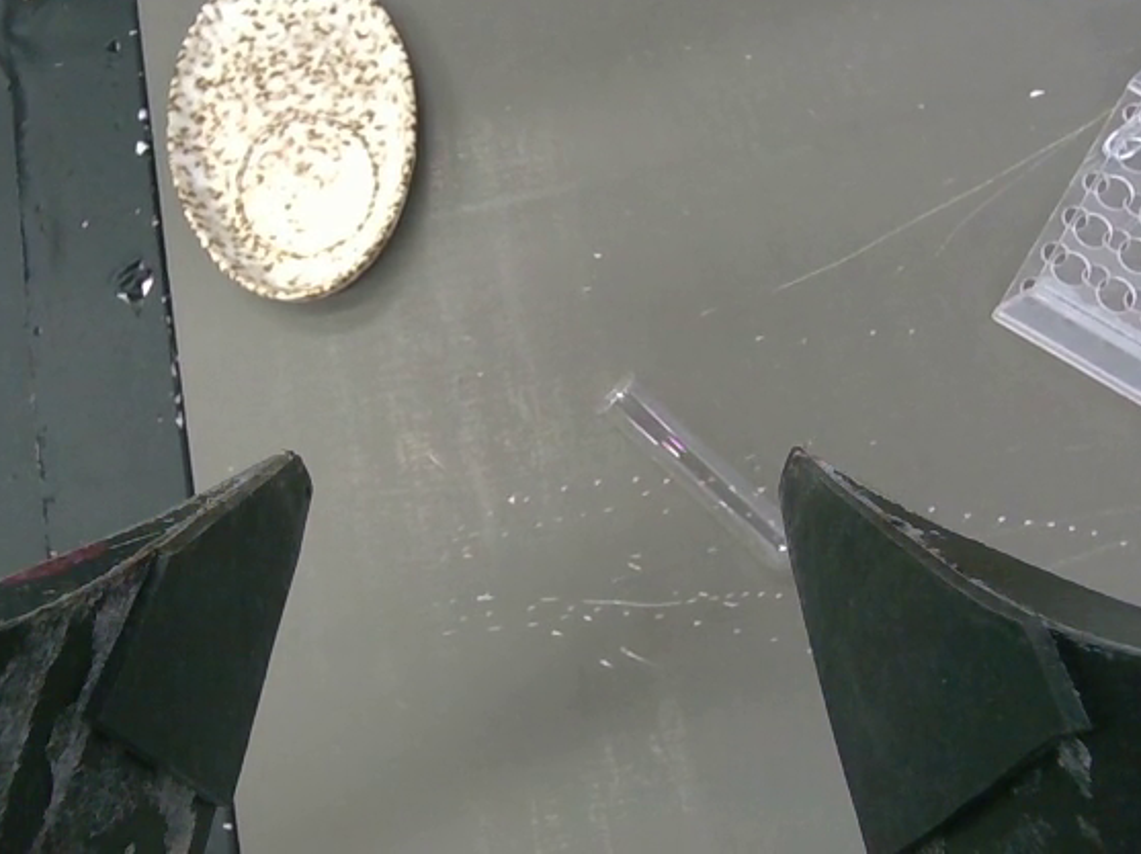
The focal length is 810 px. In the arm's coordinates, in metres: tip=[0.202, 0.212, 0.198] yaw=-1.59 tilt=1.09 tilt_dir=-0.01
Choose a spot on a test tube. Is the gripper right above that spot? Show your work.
Test tube: pixel (724, 494)
Spot straight below the gripper: (560, 514)
Error right in the picture ≈ 0.068 m
Error up in the picture ≈ 0.007 m
Picture right, in the arm's axes = (cos(yaw), sin(yaw)) = (cos(-1.59), sin(-1.59)) = (-0.019, -1.000)
Picture up, in the arm's axes = (-sin(yaw), cos(yaw)) = (1.000, -0.019)
Move = error right × picture right + error up × picture up = 0.068 × (-0.019, -1.000) + 0.007 × (1.000, -0.019) = (0.006, -0.068) m
Goal = tip + move = (0.202, 0.212) + (0.006, -0.068) = (0.208, 0.144) m
Length of the move = √(0.006² + (-0.068)²) = 0.068 m
Lined up (within 0.02 m)? 0.068 ≥ 0.02, so no
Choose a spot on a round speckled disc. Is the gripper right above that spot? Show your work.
Round speckled disc: pixel (291, 105)
Spot straight below the gripper: (560, 514)
Error right in the picture ≈ -0.125 m
Error up in the picture ≈ 0.185 m
Picture right, in the arm's axes = (cos(yaw), sin(yaw)) = (cos(-1.59), sin(-1.59)) = (-0.019, -1.000)
Picture up, in the arm's axes = (-sin(yaw), cos(yaw)) = (1.000, -0.019)
Move = error right × picture right + error up × picture up = -0.125 × (-0.019, -1.000) + 0.185 × (1.000, -0.019) = (0.187, 0.121) m
Goal = tip + move = (0.202, 0.212) + (0.187, 0.121) = (0.389, 0.333) m
Length of the move = √(0.187² + 0.121²) = 0.223 m
Lined up (within 0.02 m)? 0.223 ≥ 0.02, so no
